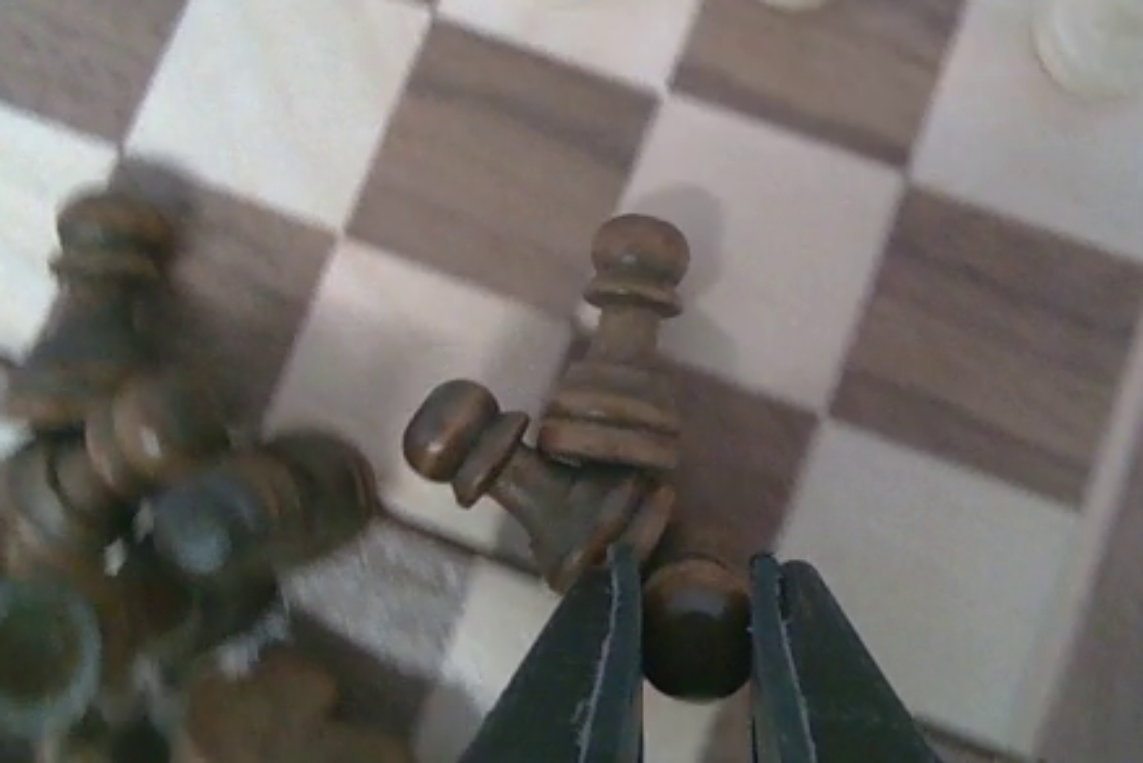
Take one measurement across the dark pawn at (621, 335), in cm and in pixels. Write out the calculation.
True size ≈ 2.8 cm
Edges: (606, 461), (637, 215)
Size in the image = sqrt((637 - 606)^2 + (461 - 215)^2) = 248 px
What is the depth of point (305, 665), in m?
0.112
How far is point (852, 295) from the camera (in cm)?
11.9
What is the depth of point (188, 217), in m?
0.124
